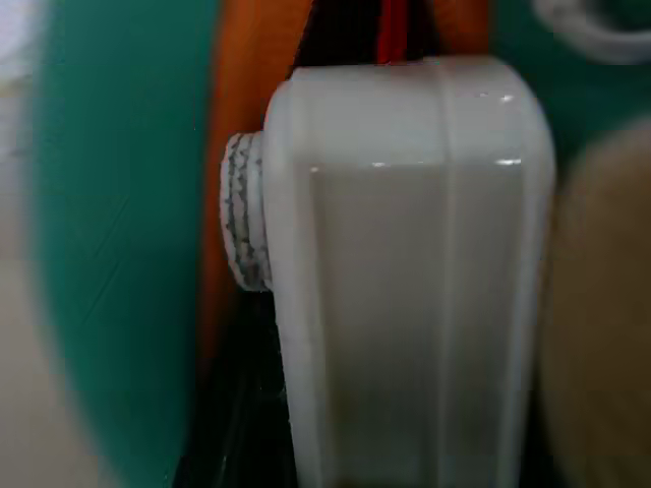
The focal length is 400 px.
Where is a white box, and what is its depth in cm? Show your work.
Position in the image: (407, 306)
Opposite edges: (272, 272), (538, 272)
Size in the image = 538 - 272 = 266 px
True size ≈ 3.5 cm
Distance from the camera = focal length · true size / size in the image = 400 · 3.5 / 266 = 5.3 cm
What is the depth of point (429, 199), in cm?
5.1
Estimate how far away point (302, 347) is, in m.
0.053
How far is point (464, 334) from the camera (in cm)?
5.4
